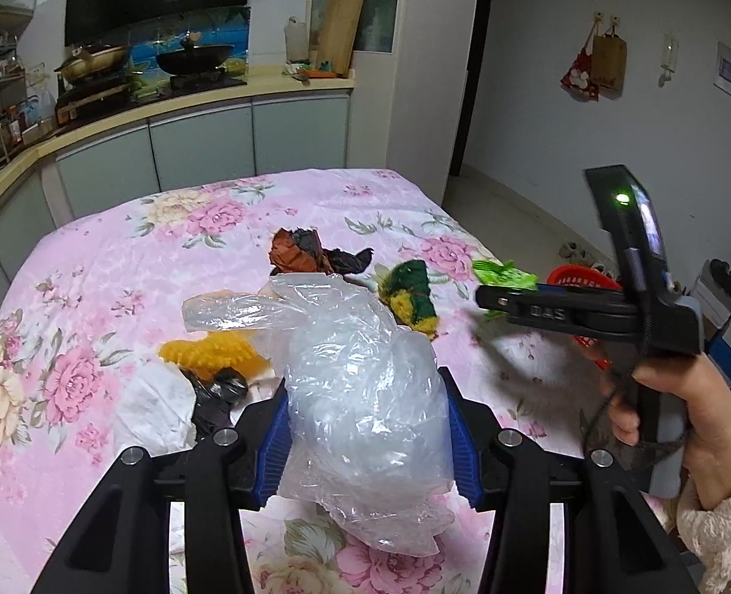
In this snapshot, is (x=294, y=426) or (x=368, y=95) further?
(x=368, y=95)

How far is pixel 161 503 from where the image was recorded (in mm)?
54

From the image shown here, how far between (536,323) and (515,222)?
2.04 metres

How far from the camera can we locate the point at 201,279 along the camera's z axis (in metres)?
0.30

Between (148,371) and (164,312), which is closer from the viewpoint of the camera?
(148,371)

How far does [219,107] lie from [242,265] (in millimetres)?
882

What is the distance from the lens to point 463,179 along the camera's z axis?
93.98 inches

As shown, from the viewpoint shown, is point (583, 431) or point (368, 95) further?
point (368, 95)

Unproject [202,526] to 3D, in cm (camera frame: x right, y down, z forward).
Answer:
(-3.0, 4.2, 4.3)

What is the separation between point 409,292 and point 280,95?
102.1cm

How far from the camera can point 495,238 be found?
1.75 metres

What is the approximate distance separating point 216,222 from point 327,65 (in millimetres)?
1064

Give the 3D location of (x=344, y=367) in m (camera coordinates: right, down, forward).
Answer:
(-0.006, 0.021, 0.094)

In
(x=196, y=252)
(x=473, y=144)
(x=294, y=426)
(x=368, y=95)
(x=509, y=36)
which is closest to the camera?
(x=294, y=426)

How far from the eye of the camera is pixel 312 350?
3.80 inches

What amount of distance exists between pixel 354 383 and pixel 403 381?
15mm

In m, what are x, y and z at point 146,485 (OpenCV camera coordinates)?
(-0.050, 0.043, 0.052)

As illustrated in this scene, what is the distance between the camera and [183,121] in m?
0.82

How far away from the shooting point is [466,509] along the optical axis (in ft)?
0.55

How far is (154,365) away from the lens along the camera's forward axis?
0.17 m

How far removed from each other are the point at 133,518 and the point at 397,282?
258 millimetres

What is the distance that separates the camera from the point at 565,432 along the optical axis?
20.7 cm

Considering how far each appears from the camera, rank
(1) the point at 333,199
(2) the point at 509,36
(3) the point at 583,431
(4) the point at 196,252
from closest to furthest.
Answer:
(3) the point at 583,431
(4) the point at 196,252
(1) the point at 333,199
(2) the point at 509,36
